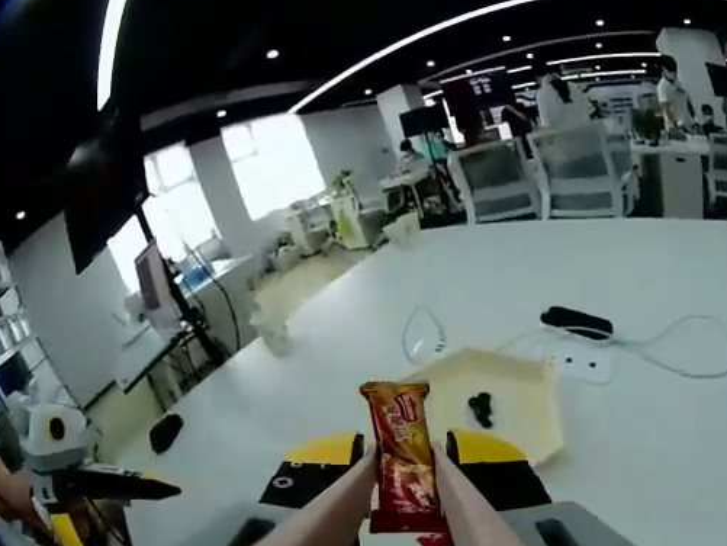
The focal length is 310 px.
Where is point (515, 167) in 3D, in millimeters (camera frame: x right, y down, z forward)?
(892, -650, 1605)

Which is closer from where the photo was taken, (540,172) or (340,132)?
(540,172)

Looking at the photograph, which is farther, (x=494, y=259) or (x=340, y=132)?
(x=340, y=132)

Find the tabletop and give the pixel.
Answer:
(720, 439)

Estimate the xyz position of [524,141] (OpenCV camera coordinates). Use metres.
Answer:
(0.896, -0.778, 1.476)

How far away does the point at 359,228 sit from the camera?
154.09 inches

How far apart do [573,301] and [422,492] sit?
0.46 meters

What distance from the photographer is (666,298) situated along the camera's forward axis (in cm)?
30.0

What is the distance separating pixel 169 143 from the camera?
372.2 centimetres

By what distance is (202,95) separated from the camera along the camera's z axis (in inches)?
119.22

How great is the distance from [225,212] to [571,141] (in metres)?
4.56

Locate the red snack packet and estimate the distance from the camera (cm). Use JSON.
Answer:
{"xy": [402, 456], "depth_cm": 9.3}

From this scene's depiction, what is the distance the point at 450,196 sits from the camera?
4043mm

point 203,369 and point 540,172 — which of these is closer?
point 540,172

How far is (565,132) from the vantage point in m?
1.19

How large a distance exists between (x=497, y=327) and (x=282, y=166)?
17.171ft

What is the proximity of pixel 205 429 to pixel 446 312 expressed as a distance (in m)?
0.50

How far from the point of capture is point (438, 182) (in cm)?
398.4

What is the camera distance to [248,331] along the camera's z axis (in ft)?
7.56
